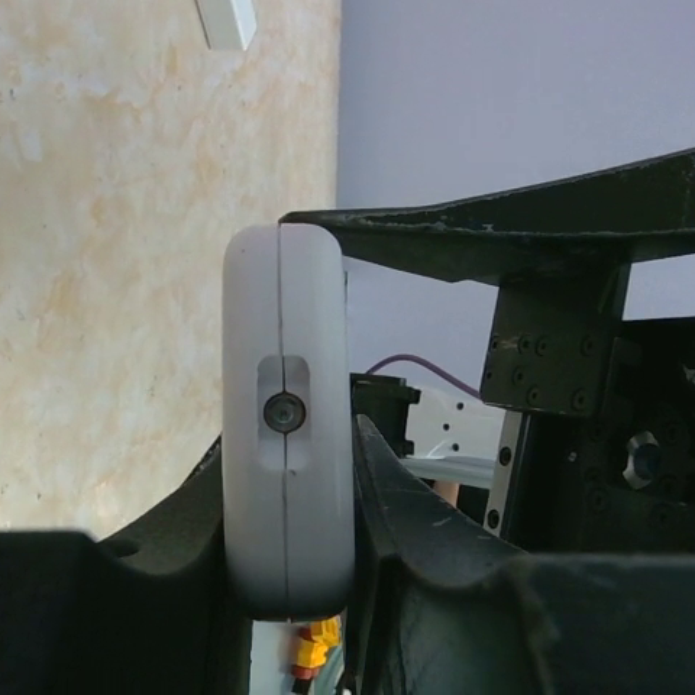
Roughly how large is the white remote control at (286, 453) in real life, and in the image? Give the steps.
Physical span ≈ 5.1 cm
Opposite edges: (280, 224), (291, 618)
Apparent span = √((291 - 280)² + (618 - 224)²) = 394 px
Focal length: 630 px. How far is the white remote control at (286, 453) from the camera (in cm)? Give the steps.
Depth = focal length × physical span / apparent span = 630 × 5.1 / 394 = 8.2 cm
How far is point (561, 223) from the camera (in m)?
0.146
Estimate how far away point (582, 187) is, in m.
0.145
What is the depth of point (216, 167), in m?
0.437
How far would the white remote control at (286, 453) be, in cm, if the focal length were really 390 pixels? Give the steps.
Depth = focal length × physical span / apparent span = 390 × 5.1 / 394 = 5.0 cm
